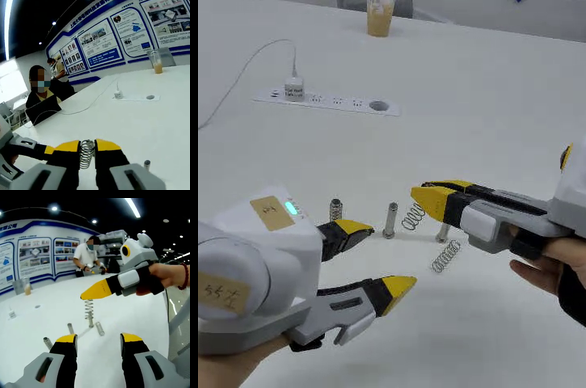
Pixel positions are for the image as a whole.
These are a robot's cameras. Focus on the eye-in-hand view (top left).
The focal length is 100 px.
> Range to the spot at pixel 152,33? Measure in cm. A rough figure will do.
about 150 cm
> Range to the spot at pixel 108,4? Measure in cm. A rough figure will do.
about 163 cm
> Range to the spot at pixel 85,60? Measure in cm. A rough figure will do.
about 298 cm
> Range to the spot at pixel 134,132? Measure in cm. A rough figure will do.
about 28 cm
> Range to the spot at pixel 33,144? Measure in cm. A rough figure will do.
about 16 cm
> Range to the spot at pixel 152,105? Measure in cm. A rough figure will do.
about 36 cm
